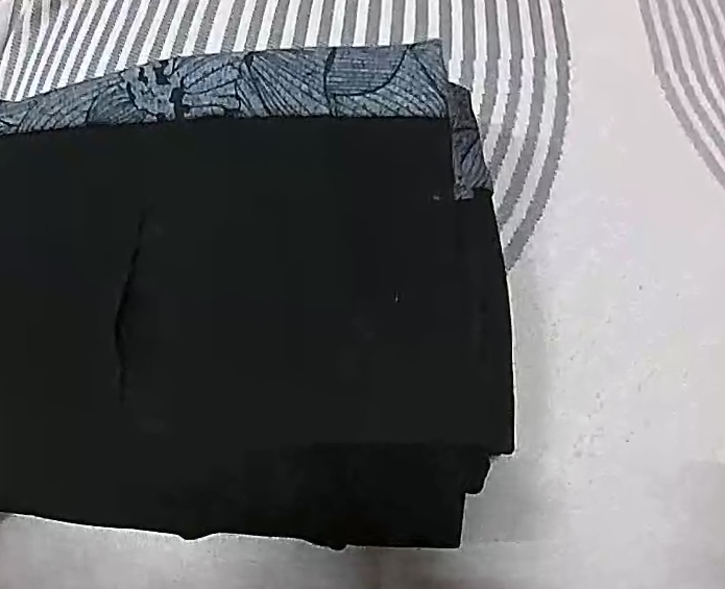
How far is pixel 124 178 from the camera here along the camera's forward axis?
0.797 ft

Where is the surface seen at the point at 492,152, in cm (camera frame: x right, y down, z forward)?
(6.8, -7.5, 33.0)

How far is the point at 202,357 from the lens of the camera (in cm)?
22.8

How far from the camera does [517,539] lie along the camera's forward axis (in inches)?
11.20

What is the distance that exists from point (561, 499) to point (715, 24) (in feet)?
1.04

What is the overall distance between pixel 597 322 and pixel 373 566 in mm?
159

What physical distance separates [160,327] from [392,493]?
10.4cm

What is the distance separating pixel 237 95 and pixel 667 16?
0.935 ft

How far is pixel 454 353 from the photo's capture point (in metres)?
0.23

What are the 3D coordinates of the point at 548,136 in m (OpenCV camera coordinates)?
(0.100, -0.087, 0.332)

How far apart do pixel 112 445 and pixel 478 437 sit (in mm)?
134

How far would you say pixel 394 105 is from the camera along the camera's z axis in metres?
0.24

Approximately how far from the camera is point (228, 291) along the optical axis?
0.761ft

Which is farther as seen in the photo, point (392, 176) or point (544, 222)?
point (544, 222)

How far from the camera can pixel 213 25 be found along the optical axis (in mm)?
359

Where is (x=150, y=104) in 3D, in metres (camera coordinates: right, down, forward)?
(-0.083, -0.080, 0.247)

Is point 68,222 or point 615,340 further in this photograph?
point 615,340

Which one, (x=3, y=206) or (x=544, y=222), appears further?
(x=544, y=222)

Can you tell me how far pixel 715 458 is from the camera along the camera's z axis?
0.29 metres

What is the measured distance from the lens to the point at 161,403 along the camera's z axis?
0.740 ft

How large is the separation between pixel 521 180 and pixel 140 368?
0.21 m
